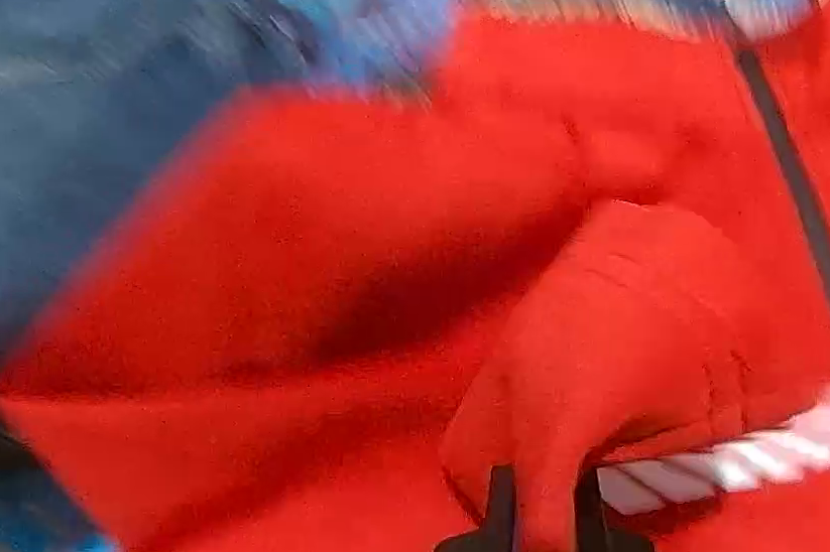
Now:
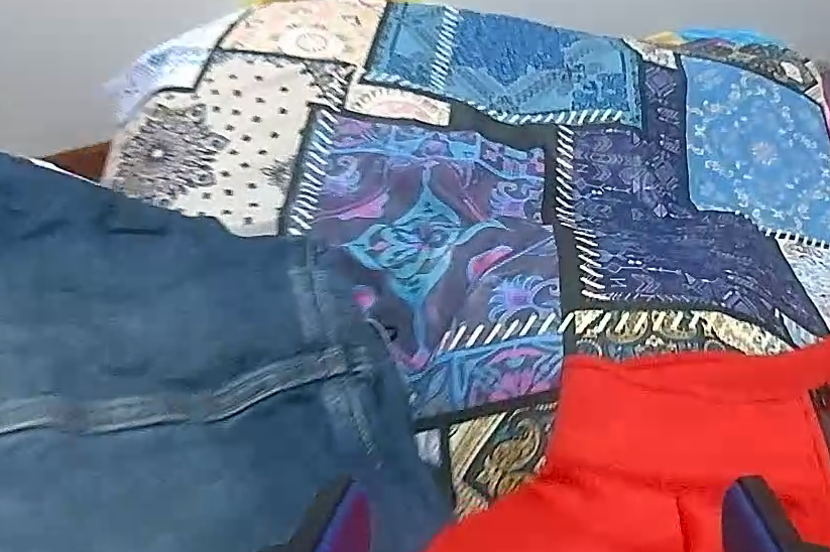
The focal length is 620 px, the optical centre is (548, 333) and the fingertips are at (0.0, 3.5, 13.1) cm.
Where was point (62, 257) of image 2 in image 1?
out of view
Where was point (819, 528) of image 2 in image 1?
[748, 172]
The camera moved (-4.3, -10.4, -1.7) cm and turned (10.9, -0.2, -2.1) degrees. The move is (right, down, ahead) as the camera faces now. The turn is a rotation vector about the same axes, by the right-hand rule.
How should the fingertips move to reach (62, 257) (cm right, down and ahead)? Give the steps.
Same point in image 1: out of view, so can't triangulate
Depth by eye ~ 20.5 cm
Right of the camera ~ -21.0 cm
Down from the camera ~ -3.3 cm
From the fingertips = (right, down, depth) - fingertips = (-21.0, -3.3, 20.5) - (0.0, 3.5, 13.1) = (-21.0, -6.8, 7.4) cm
Would the fingertips close on that exact spot? no
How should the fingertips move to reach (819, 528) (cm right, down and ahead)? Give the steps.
Same point in image 1: (748, 172)
Lens distortion: too large to triangulate
Depth by eye ~ 25.2 cm
Right of the camera ~ 12.3 cm
Down from the camera ~ 8.9 cm
From the fingertips = (right, down, depth) - fingertips = (12.3, 8.9, 25.2) - (0.0, 3.5, 13.1) = (12.3, 5.4, 12.1) cm
Would the fingertips close on that exact spot? no
